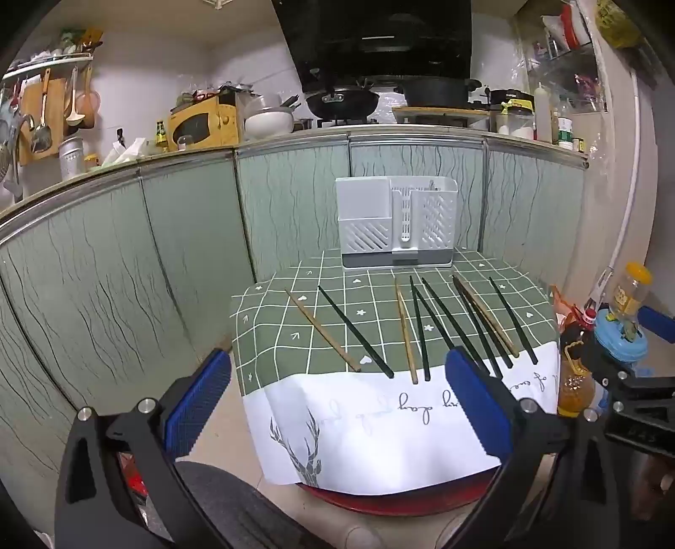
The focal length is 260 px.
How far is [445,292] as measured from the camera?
43.5 cm

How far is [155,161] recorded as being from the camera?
0.534 metres

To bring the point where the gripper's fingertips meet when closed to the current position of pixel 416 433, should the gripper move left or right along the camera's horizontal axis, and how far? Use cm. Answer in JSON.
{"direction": "right", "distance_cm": 7.7}

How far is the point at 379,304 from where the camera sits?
419mm

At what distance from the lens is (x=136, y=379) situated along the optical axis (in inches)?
19.88

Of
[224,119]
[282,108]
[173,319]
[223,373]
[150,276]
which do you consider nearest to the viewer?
[223,373]

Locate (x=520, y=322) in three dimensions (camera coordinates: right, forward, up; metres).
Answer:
(0.296, 0.339, -0.070)

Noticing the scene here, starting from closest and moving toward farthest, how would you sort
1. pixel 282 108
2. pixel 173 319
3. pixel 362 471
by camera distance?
pixel 362 471 → pixel 173 319 → pixel 282 108

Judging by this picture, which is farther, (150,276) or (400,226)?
(150,276)

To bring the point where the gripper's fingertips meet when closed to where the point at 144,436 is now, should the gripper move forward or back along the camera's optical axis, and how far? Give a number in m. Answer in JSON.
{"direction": "back", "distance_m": 0.083}

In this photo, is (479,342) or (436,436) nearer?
(436,436)

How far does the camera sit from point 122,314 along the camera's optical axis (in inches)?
18.92

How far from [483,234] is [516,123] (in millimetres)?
443

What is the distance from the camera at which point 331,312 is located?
0.409 metres

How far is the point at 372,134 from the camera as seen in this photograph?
73.4 cm

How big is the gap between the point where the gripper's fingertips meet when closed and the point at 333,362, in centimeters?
19.4

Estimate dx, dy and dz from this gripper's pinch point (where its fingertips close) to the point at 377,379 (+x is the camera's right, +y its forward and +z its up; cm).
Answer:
(4.7, 15.0, -8.0)

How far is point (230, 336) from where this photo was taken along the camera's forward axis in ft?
3.167

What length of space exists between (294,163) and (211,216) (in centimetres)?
34.4

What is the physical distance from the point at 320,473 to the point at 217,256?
813 mm

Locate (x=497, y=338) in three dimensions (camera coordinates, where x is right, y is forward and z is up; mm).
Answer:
(232, 318, -84)

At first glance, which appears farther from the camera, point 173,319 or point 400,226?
point 173,319

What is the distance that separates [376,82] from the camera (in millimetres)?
1058

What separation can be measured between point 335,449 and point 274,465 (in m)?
0.148

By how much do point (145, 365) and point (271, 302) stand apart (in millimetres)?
473

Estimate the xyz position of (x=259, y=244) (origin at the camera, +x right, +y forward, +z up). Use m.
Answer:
(-0.318, 1.029, 0.145)

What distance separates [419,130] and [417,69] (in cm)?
64.2
